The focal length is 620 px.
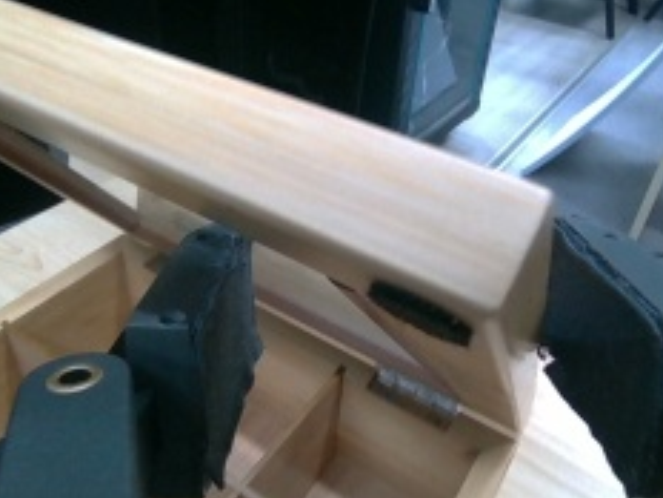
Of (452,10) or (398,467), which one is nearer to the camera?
(398,467)

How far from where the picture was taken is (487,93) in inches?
87.82

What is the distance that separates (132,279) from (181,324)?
0.948 feet

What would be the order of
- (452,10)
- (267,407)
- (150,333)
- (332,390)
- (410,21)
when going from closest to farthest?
(150,333), (332,390), (267,407), (410,21), (452,10)

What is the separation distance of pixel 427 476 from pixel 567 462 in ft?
0.296

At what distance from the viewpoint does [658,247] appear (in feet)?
5.200

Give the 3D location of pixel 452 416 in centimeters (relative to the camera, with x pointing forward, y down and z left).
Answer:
(26.9, 7.2, -5.3)

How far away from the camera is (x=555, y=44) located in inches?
105.69

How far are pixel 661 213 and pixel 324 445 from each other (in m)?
1.706

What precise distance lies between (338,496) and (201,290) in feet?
0.853

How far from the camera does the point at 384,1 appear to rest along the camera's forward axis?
1.219 metres

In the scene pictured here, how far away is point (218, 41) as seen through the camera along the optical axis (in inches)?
52.96

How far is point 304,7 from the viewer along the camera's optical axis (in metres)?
1.284

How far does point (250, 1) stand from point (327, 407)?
47.27 inches

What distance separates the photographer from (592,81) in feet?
7.826

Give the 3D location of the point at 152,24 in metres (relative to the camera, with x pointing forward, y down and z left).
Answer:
(1.267, -0.461, 0.366)

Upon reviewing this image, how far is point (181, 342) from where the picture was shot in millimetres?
71

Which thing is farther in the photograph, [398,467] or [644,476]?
[398,467]

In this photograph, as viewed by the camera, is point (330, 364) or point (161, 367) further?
point (330, 364)

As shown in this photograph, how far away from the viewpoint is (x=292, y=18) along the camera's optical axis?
1.314m

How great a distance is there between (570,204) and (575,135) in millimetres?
202

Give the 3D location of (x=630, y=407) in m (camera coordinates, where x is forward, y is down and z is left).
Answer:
(0.075, 0.019, -0.036)

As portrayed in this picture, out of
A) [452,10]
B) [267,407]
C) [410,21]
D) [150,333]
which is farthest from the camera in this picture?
[452,10]
